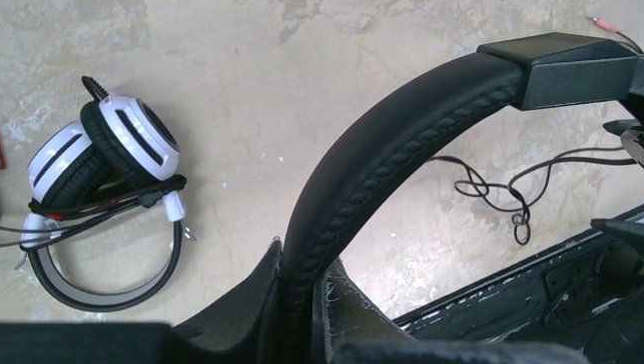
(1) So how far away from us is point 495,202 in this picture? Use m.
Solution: The depth is 0.559 metres.
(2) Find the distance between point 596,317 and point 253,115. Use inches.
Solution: Estimated: 20.6 inches.
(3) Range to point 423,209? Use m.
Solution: Roughly 0.542 metres from the viewpoint.
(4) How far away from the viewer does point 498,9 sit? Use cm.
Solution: Roughly 57.1 centimetres from the viewpoint.
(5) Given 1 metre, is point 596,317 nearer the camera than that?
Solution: Yes.
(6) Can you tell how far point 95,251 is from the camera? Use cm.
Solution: It's 47.3 centimetres away.
